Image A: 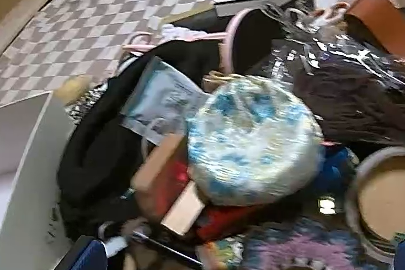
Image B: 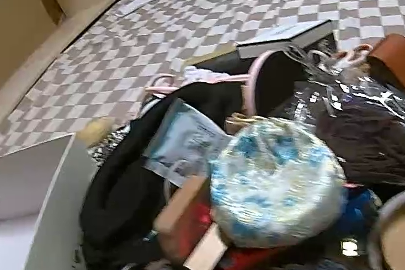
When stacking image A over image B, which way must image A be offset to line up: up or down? Down.
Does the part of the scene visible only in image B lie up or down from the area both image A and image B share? Up.
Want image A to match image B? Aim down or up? Up.
